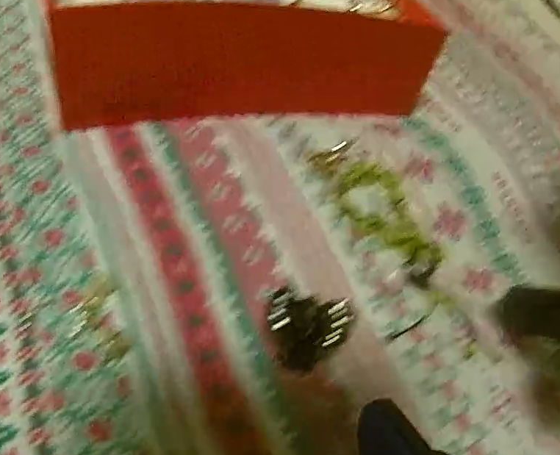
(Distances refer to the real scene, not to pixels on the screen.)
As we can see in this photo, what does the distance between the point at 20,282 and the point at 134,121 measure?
85mm

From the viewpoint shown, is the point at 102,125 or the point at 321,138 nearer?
the point at 102,125

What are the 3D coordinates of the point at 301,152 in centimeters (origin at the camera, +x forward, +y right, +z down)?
(19.0, 1.0, -3.2)

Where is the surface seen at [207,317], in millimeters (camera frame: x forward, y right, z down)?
(136, -22, 28)

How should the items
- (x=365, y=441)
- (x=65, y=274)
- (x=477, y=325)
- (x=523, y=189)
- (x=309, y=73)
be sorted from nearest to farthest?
1. (x=365, y=441)
2. (x=65, y=274)
3. (x=477, y=325)
4. (x=309, y=73)
5. (x=523, y=189)

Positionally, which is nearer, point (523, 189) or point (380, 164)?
point (380, 164)

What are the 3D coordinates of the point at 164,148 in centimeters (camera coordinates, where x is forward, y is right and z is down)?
(17.3, -4.4, -3.2)

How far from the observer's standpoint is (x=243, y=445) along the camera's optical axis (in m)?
0.115

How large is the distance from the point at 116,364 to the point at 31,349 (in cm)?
2.6

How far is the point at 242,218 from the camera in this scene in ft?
0.533

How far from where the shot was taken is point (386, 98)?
22.0 centimetres

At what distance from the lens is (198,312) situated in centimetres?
13.7

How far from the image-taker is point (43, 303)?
0.122m

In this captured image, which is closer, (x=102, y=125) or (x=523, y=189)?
(x=102, y=125)

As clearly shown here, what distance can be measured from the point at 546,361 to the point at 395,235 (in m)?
0.087

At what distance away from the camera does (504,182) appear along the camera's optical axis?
0.221 meters

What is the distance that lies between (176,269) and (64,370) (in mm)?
49

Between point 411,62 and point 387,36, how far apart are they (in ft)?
0.081

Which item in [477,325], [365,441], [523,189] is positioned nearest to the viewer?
[365,441]

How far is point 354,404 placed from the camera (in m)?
0.131

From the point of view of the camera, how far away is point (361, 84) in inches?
8.14

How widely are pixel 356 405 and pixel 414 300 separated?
0.048 meters

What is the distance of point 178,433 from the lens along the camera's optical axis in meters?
0.112
